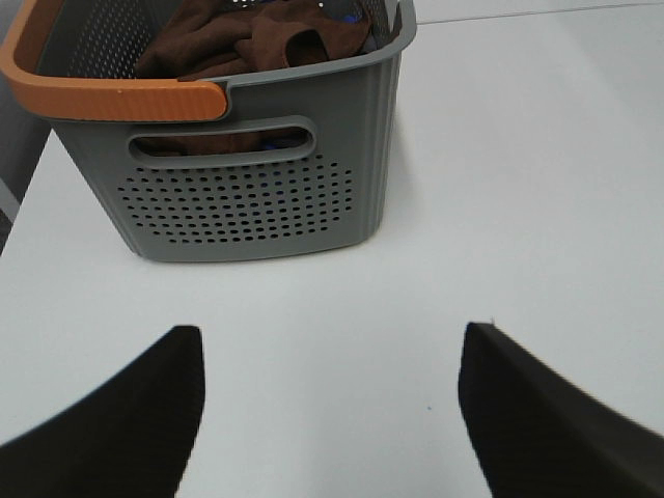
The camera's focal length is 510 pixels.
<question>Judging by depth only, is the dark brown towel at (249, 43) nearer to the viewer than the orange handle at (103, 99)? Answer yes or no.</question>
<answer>No</answer>
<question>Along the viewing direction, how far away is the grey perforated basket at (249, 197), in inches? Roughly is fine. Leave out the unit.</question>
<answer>15</answer>
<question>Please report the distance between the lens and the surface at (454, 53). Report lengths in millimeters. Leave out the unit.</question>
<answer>650</answer>
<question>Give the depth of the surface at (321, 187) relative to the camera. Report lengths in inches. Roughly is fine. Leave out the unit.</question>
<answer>15</answer>
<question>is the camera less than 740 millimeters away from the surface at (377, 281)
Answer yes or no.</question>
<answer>Yes</answer>
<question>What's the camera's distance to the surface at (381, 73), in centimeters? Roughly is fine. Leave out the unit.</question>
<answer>32</answer>
